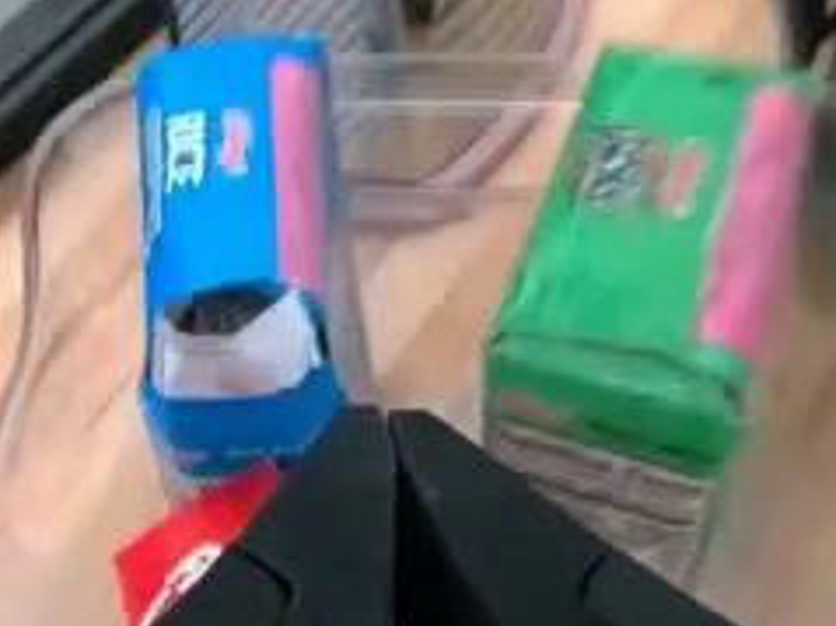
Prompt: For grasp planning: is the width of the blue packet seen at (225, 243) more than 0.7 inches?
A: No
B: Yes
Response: B

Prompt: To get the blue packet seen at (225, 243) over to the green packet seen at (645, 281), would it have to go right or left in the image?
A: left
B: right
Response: B

